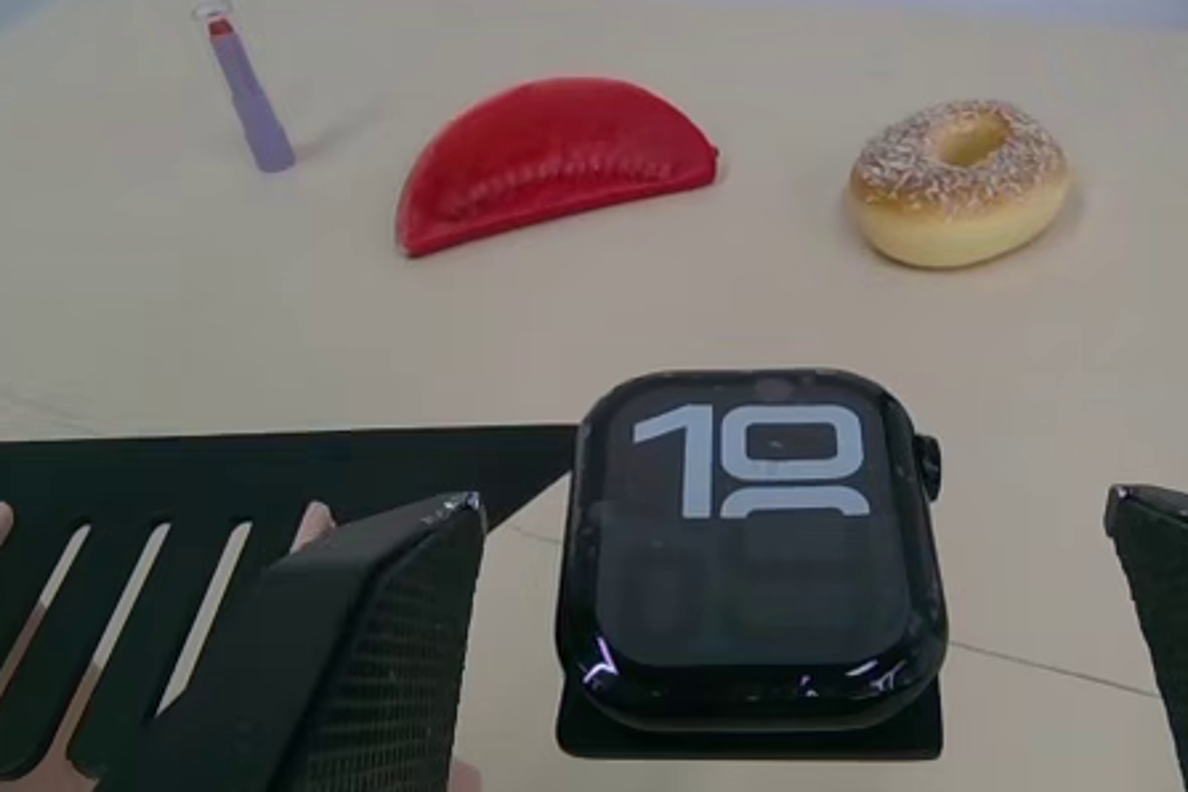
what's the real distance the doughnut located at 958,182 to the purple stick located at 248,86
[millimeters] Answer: 336 millimeters
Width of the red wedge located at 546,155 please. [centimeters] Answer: 6.4 centimeters
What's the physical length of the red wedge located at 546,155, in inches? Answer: 5.1 inches
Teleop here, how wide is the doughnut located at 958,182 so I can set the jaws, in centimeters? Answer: 8.4 centimeters
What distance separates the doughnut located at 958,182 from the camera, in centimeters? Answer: 40.1 centimeters
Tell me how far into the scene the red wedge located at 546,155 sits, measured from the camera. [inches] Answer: 18.1 inches
